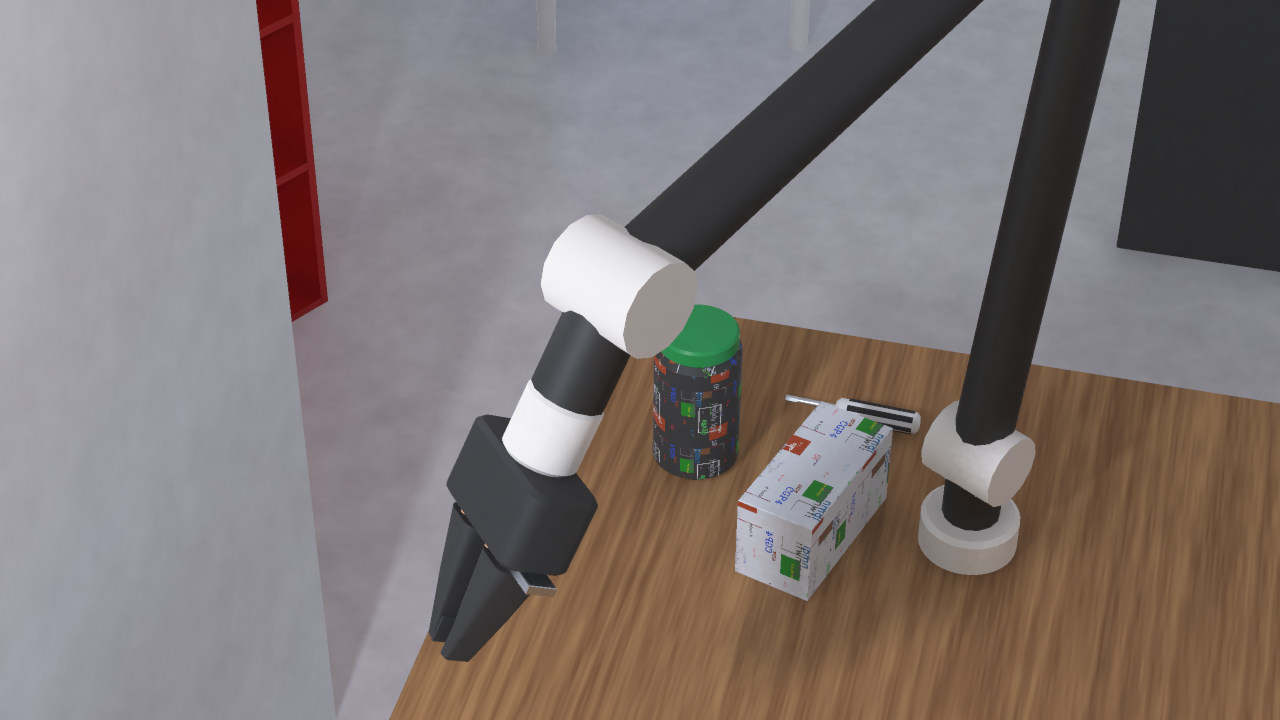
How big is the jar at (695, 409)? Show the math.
Real span ~ 14.1 cm
Opposite edges: (693, 479), (700, 305)
Span in pixels = sqrt((700 - 693)**2 + (479 - 305)**2) = 174 px
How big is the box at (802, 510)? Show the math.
Real span ~ 15.5 cm
Opposite edges: (752, 577), (872, 420)
Span in pixels = sqrt((872 - 752)**2 + (577 - 420)**2) = 198 px
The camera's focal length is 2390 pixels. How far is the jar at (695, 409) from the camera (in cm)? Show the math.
Depth = focal length * real span / span in pixels = 2390 * 14.1 / 174 = 193.7 cm
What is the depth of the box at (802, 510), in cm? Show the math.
Depth = focal length * real span / span in pixels = 2390 * 15.5 / 198 = 187.1 cm
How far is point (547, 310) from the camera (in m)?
3.109
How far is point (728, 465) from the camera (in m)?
1.900
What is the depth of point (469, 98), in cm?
349.6
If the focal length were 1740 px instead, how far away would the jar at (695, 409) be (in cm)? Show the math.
Depth = focal length * real span / span in pixels = 1740 * 14.1 / 174 = 141.0 cm
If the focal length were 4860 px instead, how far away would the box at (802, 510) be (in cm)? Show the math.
Depth = focal length * real span / span in pixels = 4860 * 15.5 / 198 = 380.5 cm
